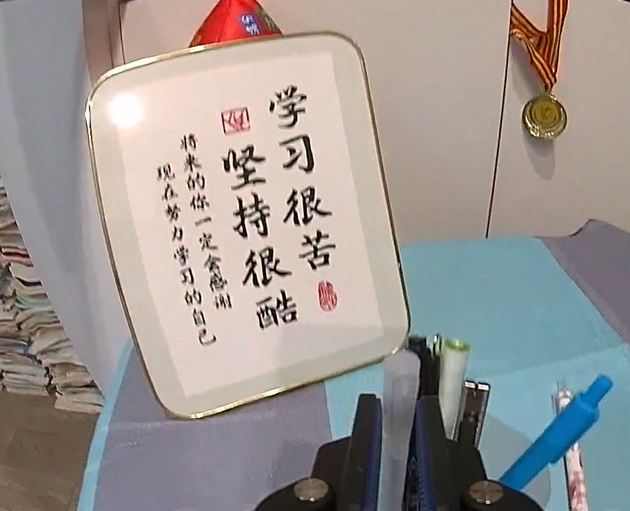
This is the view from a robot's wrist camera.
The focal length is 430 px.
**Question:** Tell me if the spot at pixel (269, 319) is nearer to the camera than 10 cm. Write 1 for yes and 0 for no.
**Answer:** 0

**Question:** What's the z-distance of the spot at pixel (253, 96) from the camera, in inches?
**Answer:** About 10.5 in

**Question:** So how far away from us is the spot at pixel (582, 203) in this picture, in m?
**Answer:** About 0.570 m

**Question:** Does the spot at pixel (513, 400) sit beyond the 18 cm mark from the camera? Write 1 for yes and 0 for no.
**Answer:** 1

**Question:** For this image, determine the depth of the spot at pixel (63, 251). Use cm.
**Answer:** About 61.4 cm

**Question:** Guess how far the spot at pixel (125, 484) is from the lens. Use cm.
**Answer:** About 23.1 cm

